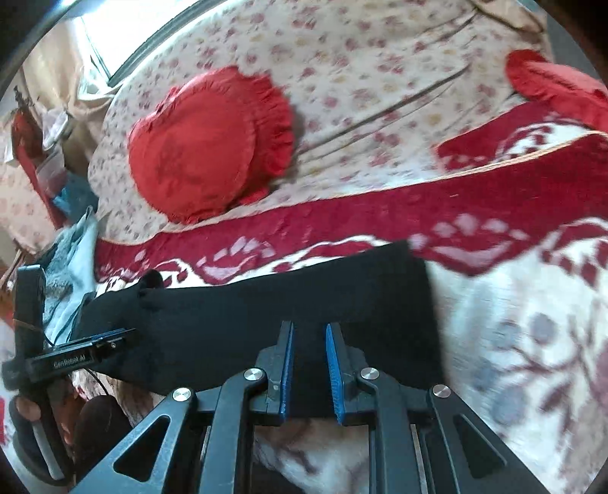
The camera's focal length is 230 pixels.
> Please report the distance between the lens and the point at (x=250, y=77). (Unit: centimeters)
31.0cm
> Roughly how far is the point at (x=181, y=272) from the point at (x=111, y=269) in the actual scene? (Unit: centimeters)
40.2cm
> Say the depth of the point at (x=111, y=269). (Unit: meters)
0.479m
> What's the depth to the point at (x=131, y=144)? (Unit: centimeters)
37.9cm
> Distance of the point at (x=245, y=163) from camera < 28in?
yes
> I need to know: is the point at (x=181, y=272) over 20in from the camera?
no
